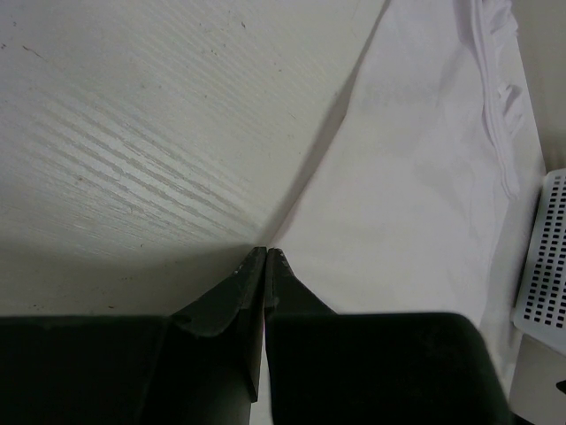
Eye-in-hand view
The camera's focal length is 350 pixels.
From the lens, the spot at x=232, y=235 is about 5.8 in away.
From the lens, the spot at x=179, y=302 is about 5.2 in away.
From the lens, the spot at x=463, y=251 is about 13.9 in away.
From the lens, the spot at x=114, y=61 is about 4.2 in away.
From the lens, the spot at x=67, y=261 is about 4.1 in away.
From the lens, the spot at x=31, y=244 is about 3.8 in away.
